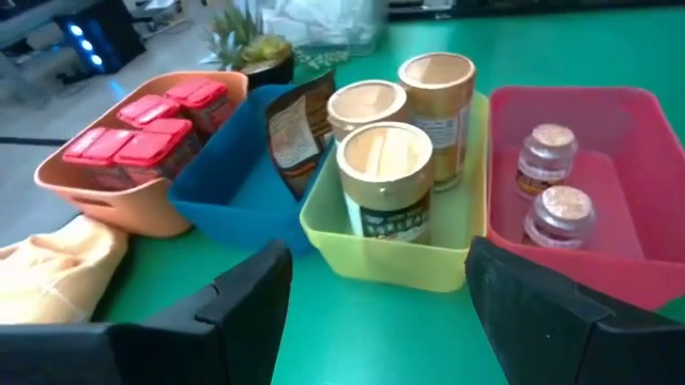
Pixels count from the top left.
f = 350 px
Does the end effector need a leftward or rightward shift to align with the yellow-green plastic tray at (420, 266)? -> right
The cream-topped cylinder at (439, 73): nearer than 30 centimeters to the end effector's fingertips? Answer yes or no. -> yes
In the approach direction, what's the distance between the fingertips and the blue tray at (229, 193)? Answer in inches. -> 9.6 inches
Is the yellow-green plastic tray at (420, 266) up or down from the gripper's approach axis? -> down
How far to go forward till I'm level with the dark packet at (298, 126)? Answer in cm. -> 20.8 centimeters
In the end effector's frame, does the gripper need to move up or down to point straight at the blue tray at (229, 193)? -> down
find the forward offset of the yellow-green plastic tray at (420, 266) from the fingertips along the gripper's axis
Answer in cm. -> 11.0 centimeters
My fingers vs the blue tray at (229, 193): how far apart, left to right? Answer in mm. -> 132 millimeters left
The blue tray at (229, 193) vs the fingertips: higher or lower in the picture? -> higher
